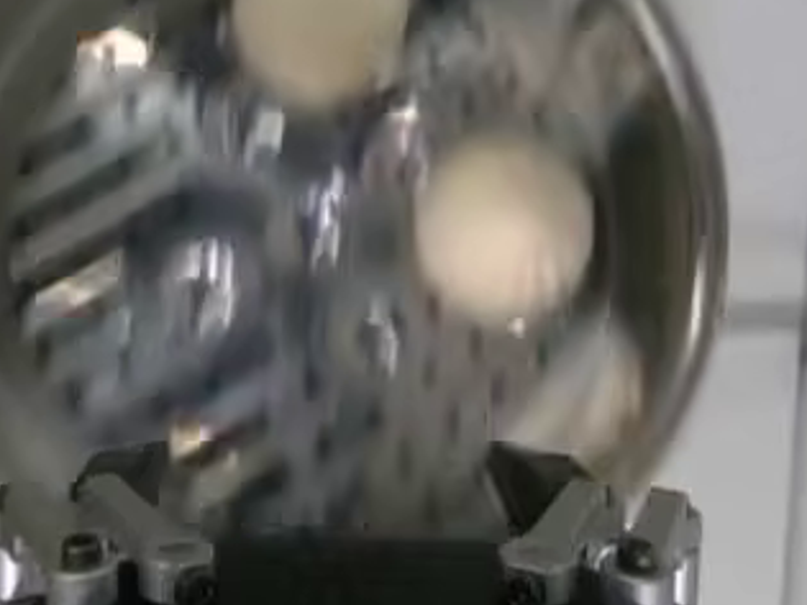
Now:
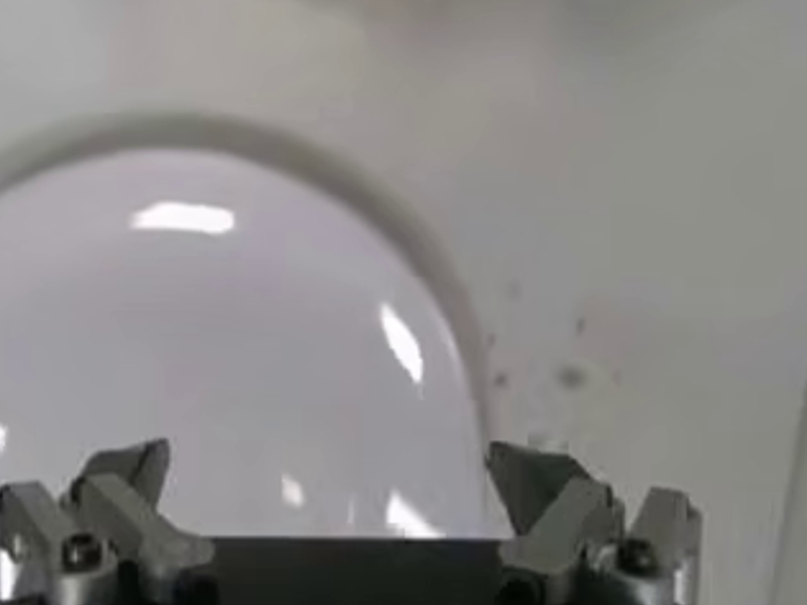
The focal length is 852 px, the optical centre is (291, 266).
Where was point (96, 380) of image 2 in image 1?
out of view
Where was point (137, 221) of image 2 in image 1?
out of view
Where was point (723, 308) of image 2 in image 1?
out of view
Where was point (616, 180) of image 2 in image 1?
out of view
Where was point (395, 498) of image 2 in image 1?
out of view
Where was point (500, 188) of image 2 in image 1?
out of view
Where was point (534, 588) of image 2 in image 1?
on the gripper
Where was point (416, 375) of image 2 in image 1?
out of view
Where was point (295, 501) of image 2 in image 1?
out of view
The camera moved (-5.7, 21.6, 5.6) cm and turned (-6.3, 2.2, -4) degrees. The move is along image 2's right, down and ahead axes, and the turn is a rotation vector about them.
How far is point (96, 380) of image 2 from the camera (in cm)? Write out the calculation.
Same point in image 1: out of view, so can't triangulate
Depth ≈ 41.8 cm
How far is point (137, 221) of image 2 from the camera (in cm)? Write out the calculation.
Same point in image 1: out of view, so can't triangulate
Depth ≈ 41.0 cm
